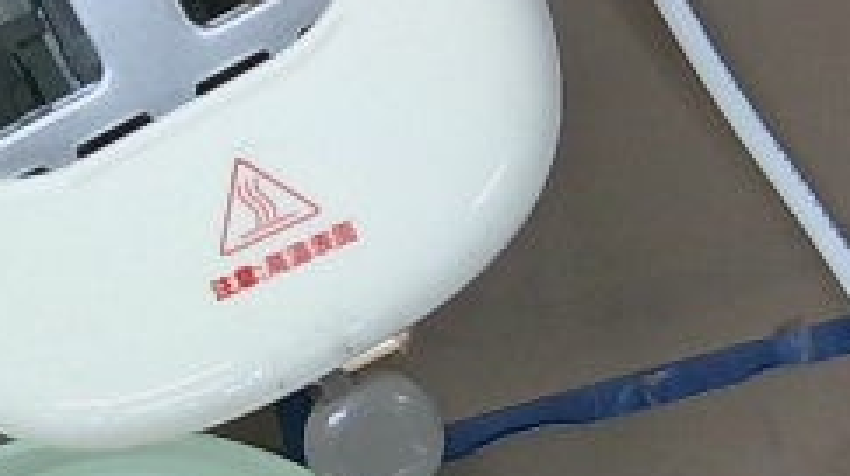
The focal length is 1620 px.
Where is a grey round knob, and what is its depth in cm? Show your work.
Location: (376, 432)
Edge pixels: (306, 439), (442, 439)
Span in pixels = 442 - 306 = 136 px
Real span ≈ 2.4 cm
Depth = focal length · real span / span in pixels = 1620 · 2.4 / 136 = 28.6 cm
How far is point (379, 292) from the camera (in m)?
0.266
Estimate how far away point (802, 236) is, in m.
0.424
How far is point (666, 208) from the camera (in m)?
0.422
